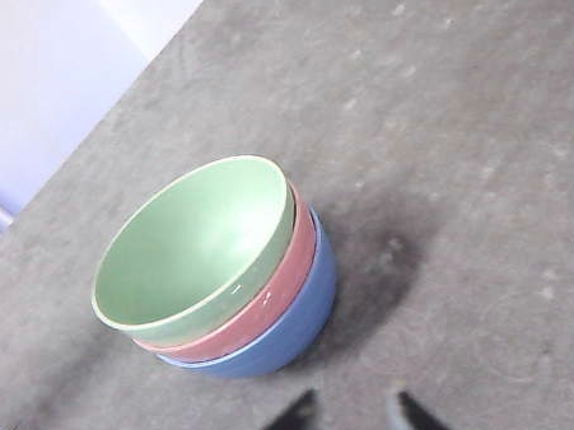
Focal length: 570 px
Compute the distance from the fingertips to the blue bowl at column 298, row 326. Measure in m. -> around 0.236 m
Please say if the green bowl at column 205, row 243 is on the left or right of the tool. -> left
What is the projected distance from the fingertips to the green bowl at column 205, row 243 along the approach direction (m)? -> around 0.321 m
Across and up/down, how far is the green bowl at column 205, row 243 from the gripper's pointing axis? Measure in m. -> 0.117 m to the left, then 0.056 m down
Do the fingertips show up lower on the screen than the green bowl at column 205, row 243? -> yes
